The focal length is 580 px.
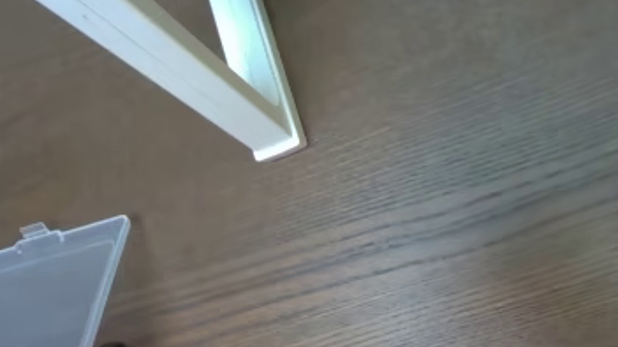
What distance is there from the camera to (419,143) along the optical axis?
27.6 cm

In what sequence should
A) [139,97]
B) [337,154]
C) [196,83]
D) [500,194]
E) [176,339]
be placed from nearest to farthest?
[196,83], [500,194], [337,154], [176,339], [139,97]

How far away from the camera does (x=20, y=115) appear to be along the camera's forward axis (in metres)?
0.374

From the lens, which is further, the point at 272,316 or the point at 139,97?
the point at 139,97

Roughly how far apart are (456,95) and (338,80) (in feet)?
0.202

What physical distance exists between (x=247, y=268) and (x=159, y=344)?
6.5 centimetres

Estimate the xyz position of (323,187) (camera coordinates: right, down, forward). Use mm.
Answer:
(8, 7, 293)

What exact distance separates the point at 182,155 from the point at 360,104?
0.342ft

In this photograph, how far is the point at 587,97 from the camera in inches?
9.76

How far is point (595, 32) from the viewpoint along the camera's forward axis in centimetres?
24.9

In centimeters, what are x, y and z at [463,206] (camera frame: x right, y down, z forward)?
(7.3, 1.6, 26.5)

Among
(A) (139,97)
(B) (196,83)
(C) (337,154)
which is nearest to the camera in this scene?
(B) (196,83)

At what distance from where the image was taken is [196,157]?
1.062 feet

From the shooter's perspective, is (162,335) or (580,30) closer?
(580,30)

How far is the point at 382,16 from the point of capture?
29.1cm

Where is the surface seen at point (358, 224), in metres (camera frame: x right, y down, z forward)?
(0.025, 0.025, 0.284)

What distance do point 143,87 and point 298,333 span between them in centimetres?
16.4

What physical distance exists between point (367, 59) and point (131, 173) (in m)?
0.148

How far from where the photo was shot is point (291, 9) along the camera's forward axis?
31.2 cm

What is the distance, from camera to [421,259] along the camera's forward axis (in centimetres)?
27.0

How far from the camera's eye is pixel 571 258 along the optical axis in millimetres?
243

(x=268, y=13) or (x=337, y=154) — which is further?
(x=268, y=13)

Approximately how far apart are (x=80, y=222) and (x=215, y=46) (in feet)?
0.417
